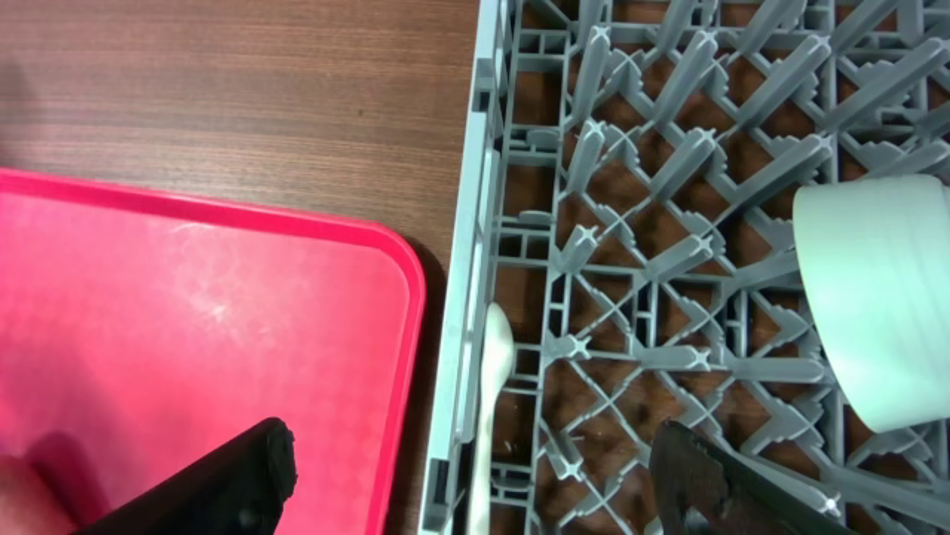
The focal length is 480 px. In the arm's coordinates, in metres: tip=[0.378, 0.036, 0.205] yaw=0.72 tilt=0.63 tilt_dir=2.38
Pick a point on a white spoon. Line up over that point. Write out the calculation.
White spoon: pixel (495, 364)
Going straight down, the gripper lands at: (491, 394)
Gap right in the image ≈ 0.003 m
Gap up in the image ≈ 0.015 m
Image right, in the arm's axes = (cos(yaw), sin(yaw)) = (cos(0.72), sin(0.72)) = (0.752, 0.659)
Image up, in the arm's axes = (-sin(yaw), cos(yaw)) = (-0.659, 0.752)
Move = gap right × image right + gap up × image up = 0.003 × (0.752, 0.659) + 0.015 × (-0.659, 0.752) = (-0.008, 0.013) m
New position = tip + move = (0.378, 0.036) + (-0.008, 0.013) = (0.370, 0.049) m
Distance to move = √((-0.008)² + 0.013²) = 0.015 m
Lined up before moving (within 0.02 m)? 0.015 < 0.02, so yes
